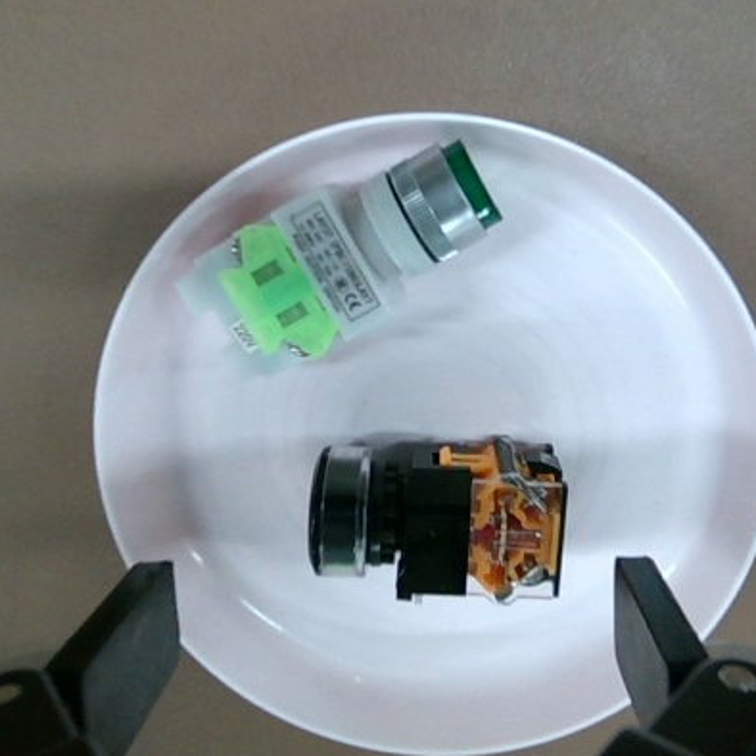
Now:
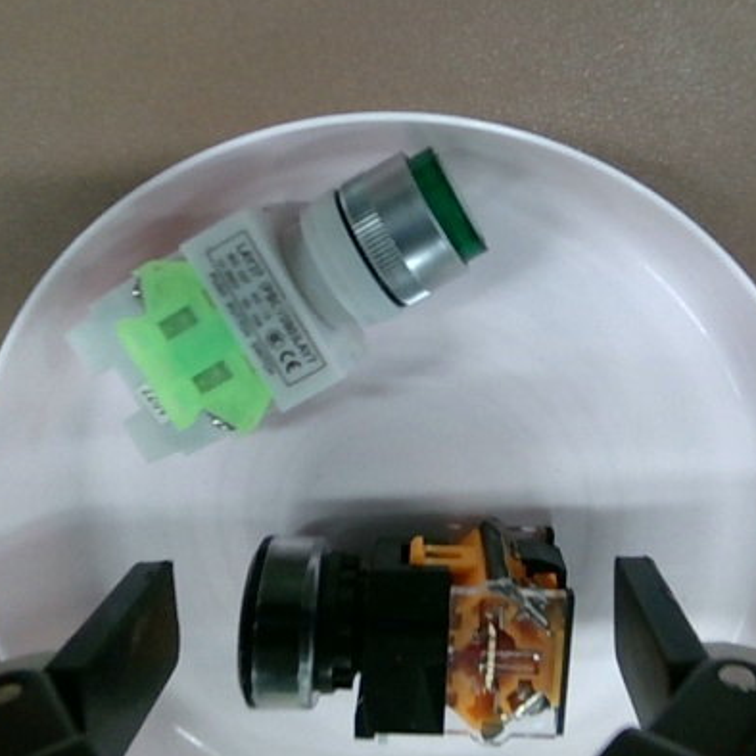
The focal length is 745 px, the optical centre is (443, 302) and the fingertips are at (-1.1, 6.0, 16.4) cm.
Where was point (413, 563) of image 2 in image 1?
[442, 464]
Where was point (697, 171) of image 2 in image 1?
[668, 160]
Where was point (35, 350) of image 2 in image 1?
[148, 299]
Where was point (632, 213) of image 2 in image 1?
[617, 194]
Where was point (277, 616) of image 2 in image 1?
[338, 503]
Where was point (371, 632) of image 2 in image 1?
[410, 514]
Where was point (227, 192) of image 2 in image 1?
[297, 175]
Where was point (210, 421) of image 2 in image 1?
[288, 349]
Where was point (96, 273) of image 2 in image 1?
[197, 238]
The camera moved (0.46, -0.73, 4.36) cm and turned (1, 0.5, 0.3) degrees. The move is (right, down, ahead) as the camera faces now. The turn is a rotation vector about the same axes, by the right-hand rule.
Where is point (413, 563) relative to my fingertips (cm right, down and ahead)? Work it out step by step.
Same point in image 1: (442, 464)
Lens distortion: small
With the camera's turn undone = (442, 464) rotated by (-1, -0.5, -0.3) degrees = (436, 478)
Parallax in y = 478 - 563 = -85 px
Pixels from centre = 478 - 302 = 176 px
Depth = (focal length × move down - pixels from centre × move ahead) / parallax = (745 × (-0.73) - 176 × 4.36) / (-85) = (-543.85 - 767.36) / (-85) = -1311.21 / (-85) = 15.4 cm
Right of the camera = (x - centre x) × depth / focal length = (413 - 443) × 15.4 / 745 = -0.6 cm
Down from the camera = (y - centre y) × depth / focal length = (563 - 302) × 15.4 / 745 = 5.4 cm
From the fingertips = (right, down, depth) - fingertips = (-0.6, 5.4, 15.4) - (-1.1, 6.0, 16.4) = (0.5, -0.6, -1.0) cm
Between the fingers? yes
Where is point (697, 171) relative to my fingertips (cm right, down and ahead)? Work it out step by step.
Same point in image 1: (668, 160)
Lens distortion: small
With the camera's turn undone = (668, 160) rotated by (-1, -0.5, -0.3) degrees = (660, 173)
Parallax in x = 660 - 697 = -37 px
Pixels from centre = 660 - 443 = 217 px
Depth = (focal length × move right - pixels from centre × move ahead) / parallax = (745 × 0.46 - 217 × 4.36) / (-37) = (342.7 - 946.12) / (-37) = -603.42 / (-37) = 16.3 cm
Right of the camera = (x - centre x) × depth / focal length = (697 - 443) × 16.3 / 745 = 5.6 cm
Down from the camera = (y - centre y) × depth / focal length = (171 - 302) × 16.3 / 745 = -2.9 cm
From the fingertips = (right, down, depth) - fingertips = (5.6, -2.9, 16.3) - (-1.1, 6.0, 16.4) = (6.7, -8.9, -0.1) cm
Between the fingers? no
